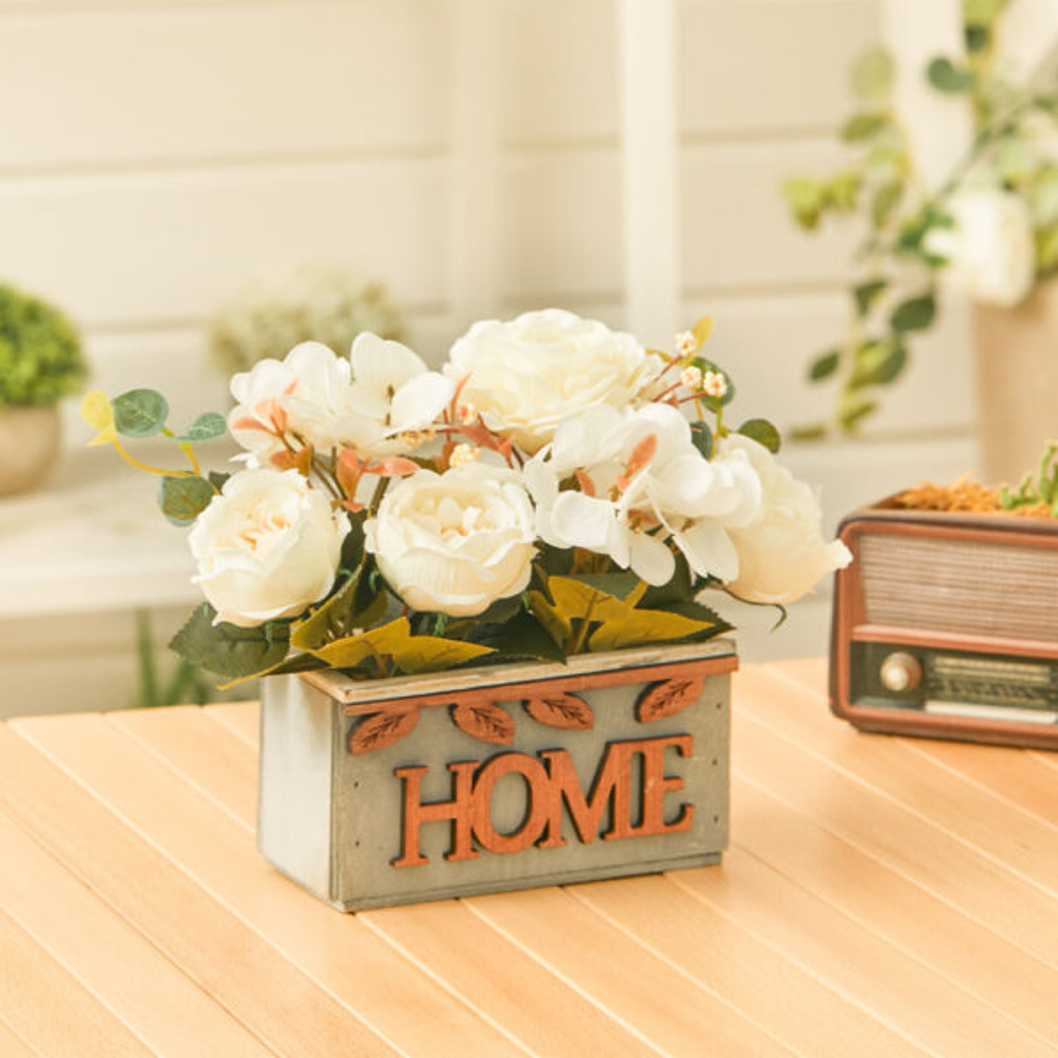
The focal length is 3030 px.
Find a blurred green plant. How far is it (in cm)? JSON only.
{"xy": [300, 316], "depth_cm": 248.0}
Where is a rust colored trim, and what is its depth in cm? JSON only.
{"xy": [556, 686], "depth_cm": 115.4}
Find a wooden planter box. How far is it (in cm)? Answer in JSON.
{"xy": [498, 774], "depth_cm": 115.2}
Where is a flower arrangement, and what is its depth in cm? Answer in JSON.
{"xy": [475, 501], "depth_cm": 111.0}
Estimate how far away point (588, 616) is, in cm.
113.6
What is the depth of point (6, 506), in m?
2.443
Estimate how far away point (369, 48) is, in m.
2.561
